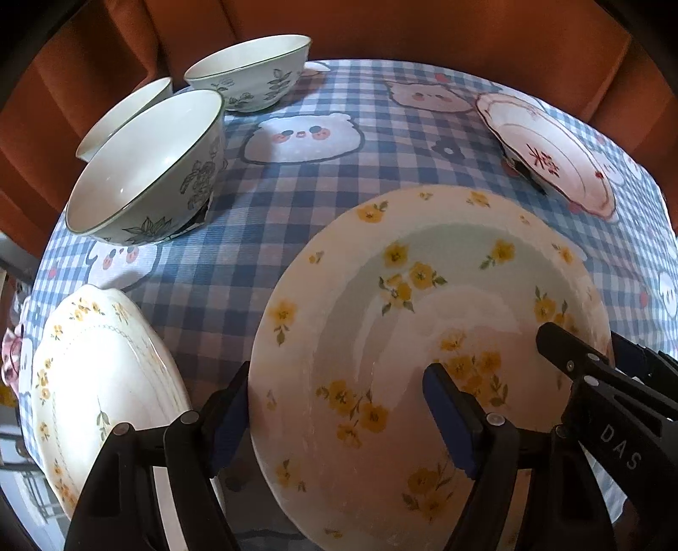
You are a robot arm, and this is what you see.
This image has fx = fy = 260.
> For this image, is the camera closer to point (398,96) or not, when compared with point (365,391)? Yes or no?
No
> closer to camera: point (243,399) or point (161,243)?
Point (243,399), by the look of it.
> I'd like the distance from the camera to point (429,164). Use centimeters.
Looks like 17.7 centimetres.
> Can you tell how much farther the camera is from point (145,259) than from point (311,302)? Use centimeters.
4.8 centimetres behind.
> Report the point-to-point distance between point (161,243) and point (429,164). Use centimeters.
Straight line: 21.4 centimetres.
